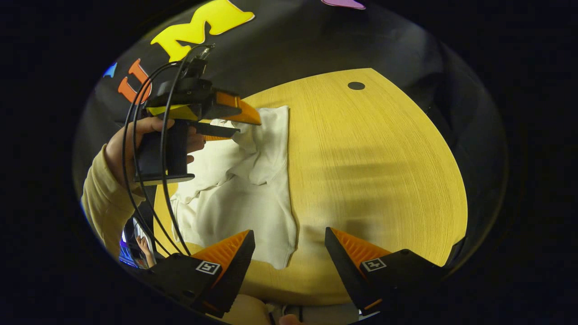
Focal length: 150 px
- the garment near column 252, row 208 vs the table near column 383, row 171 nearer: table
- the point at column 320, row 181 range from camera (centimetres): 27
- dist the table near column 383, row 171 to the garment near column 252, row 208 (centimetres): 28
- the point at column 244, row 149 range from camera (centimetres): 34
